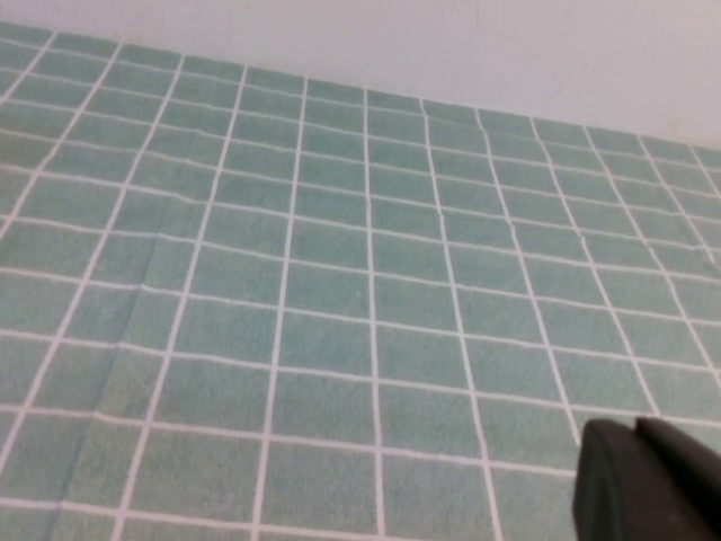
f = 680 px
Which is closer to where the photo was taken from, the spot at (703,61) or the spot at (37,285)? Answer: The spot at (37,285).
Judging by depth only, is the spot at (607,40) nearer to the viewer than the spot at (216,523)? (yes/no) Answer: No.
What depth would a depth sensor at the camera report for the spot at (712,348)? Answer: 0.404 m.
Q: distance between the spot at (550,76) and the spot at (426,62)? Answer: 0.103 m.
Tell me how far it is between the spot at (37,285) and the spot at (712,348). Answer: 0.373 m.
